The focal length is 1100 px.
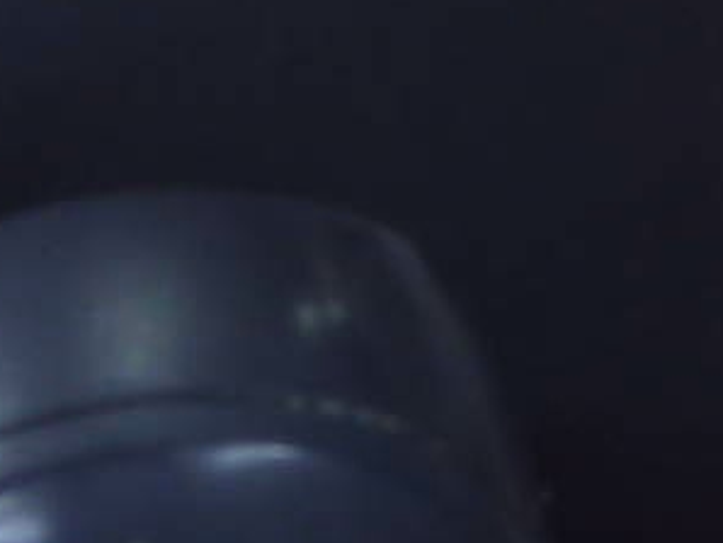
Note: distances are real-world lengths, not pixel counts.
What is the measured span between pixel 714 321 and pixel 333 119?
0.051 metres

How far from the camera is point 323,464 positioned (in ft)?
0.247

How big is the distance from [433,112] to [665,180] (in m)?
0.029

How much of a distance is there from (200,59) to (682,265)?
0.208ft

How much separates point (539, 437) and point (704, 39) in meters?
0.052

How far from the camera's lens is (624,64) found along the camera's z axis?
5.31 inches

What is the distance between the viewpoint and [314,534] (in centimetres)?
7.5

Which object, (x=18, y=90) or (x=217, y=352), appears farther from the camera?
(x=18, y=90)

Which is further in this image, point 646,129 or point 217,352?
point 646,129

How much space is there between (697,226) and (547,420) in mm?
29

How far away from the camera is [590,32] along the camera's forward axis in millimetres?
135

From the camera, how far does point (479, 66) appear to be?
0.441 ft

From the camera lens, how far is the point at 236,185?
133mm

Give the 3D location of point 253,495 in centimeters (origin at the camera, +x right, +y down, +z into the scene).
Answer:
(-0.7, 1.5, 7.4)

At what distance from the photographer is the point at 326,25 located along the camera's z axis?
5.29 inches

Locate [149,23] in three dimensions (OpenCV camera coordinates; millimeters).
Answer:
(-26, -31, 134)

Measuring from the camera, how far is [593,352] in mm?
133

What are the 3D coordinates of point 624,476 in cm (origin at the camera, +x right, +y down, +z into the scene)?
(3.0, 2.4, 13.2)

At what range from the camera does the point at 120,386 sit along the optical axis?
2.93 inches

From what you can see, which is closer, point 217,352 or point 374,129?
point 217,352
